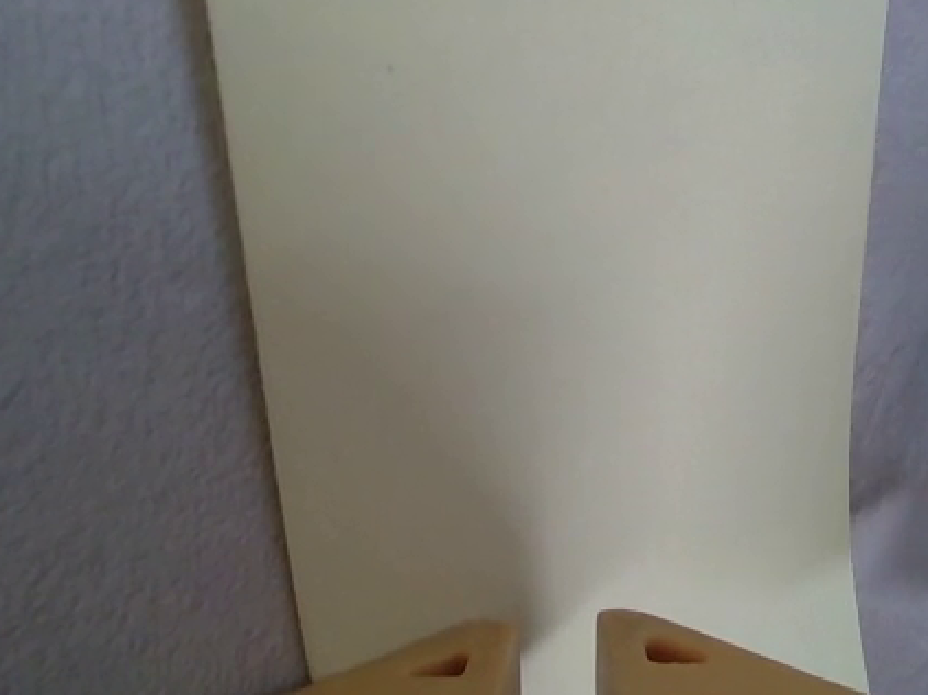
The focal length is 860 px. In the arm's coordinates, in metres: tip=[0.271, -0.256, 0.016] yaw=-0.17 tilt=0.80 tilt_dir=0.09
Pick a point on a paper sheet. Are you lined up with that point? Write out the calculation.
Paper sheet: pixel (547, 69)
Where the gripper would land if it went straight down: (526, 636)
Gap right in the picture ≈ 0.001 m
Gap up in the picture ≈ 0.061 m
Picture right, in the arm's axes = (cos(yaw), sin(yaw)) = (cos(-0.17), sin(-0.17)) = (0.986, -0.169)
Picture up, in the arm's axes = (-sin(yaw), cos(yaw)) = (0.169, 0.986)
Move = gap right · picture right + gap up · picture up = 0.001 · (0.986, -0.169) + 0.061 · (0.169, 0.986) = (0.011, 0.060) m
Target = tip + move = (0.271, -0.256) + (0.011, 0.060) = (0.282, -0.196) m
Distance to move = √(0.011² + 0.060²) = 0.061 m
Lined up (within 0.02 m)? 0.061 ≥ 0.02, so no
